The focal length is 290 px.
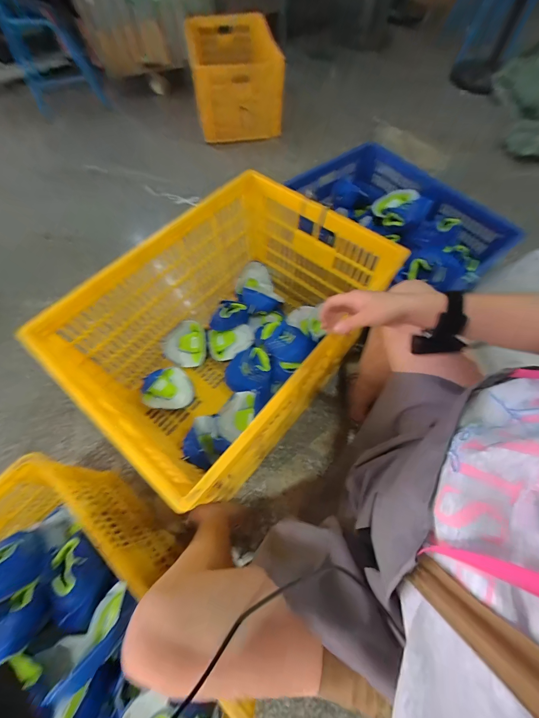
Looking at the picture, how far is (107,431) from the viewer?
1.504 feet

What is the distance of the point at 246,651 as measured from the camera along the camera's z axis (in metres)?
0.325

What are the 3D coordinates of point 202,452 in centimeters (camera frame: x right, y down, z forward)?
(-17.2, 24.2, 73.7)

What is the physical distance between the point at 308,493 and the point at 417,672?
65.4 cm

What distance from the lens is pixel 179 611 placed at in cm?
34.3

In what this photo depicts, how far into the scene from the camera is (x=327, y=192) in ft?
3.468

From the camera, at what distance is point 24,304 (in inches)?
42.41

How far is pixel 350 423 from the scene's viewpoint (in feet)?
2.850

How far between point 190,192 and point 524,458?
5.891ft

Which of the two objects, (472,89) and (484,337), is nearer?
(484,337)

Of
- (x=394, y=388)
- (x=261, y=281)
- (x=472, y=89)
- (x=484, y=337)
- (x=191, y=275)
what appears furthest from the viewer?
(x=472, y=89)

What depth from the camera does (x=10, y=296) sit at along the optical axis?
1.092 m

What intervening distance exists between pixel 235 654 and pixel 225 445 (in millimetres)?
445

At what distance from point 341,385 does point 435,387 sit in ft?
1.478

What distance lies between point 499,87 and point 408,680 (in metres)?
2.513

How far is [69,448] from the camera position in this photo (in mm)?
844

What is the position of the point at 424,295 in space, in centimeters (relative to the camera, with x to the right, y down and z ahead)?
(21.4, -8.7, 39.5)

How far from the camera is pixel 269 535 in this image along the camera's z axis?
503mm

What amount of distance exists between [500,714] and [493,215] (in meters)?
1.078

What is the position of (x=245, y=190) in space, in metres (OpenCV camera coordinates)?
(-0.065, -0.450, 0.765)

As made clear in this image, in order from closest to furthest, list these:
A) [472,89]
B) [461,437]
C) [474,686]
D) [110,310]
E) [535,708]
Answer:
[535,708], [474,686], [461,437], [110,310], [472,89]

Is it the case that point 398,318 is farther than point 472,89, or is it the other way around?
point 472,89

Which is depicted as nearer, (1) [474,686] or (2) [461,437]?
(1) [474,686]
